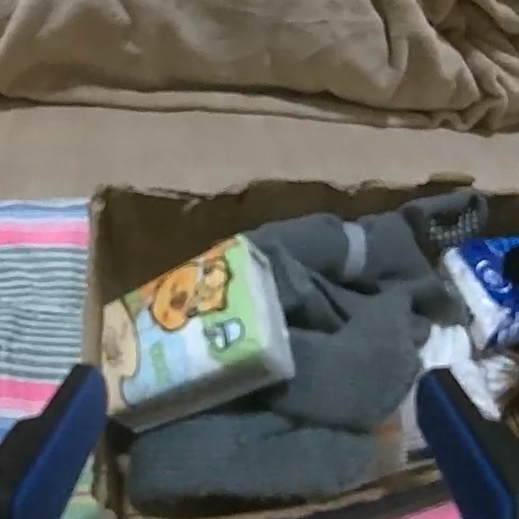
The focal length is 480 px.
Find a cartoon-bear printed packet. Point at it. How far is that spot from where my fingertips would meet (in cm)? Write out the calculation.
Where the fingertips would meet: pixel (257, 374), depth ≈ 13.1 cm
Cartoon-bear printed packet: pixel (198, 339), depth ≈ 13.9 cm
Forward = object depth - fingertip depth = 13.9 - 13.1 = 0.8 cm
Right of the fingertips ≈ -1.7 cm
Down from the fingertips ≈ -0.9 cm
Total distance = sqrt(forward^2 + right^2 + down^2) = sqrt(0.8^2 + (-1.7)^2 + (-0.9)^2) = 2.1 cm
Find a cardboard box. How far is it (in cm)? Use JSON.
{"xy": [146, 234], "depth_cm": 19.5}
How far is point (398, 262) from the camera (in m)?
0.195
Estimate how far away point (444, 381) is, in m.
0.106
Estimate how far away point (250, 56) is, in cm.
35.7
